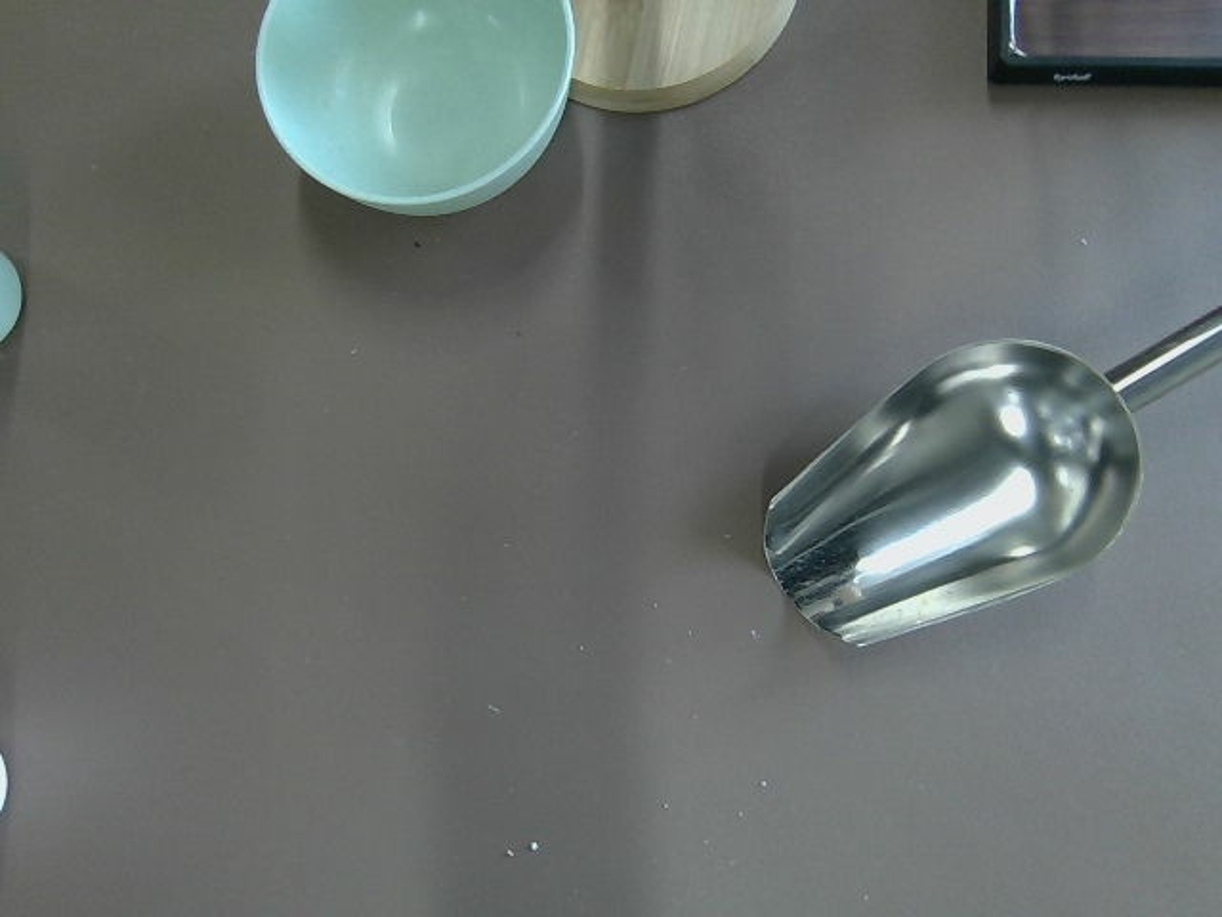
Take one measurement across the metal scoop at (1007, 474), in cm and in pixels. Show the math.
Real size ≈ 9.8 cm
Edge pixels: (964, 346), (1044, 585)
Size in the image = √((1044 - 964)² + (585 - 346)²) = 252 px
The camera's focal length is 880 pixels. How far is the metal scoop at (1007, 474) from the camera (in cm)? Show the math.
Distance from the camera = focal length · real size / size in the image = 880 · 9.8 / 252 = 34.2 cm
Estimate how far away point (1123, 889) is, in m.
0.358
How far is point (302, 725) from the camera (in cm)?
39.3
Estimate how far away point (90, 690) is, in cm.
40.3
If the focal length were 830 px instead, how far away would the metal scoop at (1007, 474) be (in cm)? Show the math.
Distance from the camera = focal length · real size / size in the image = 830 · 9.8 / 252 = 32.3 cm
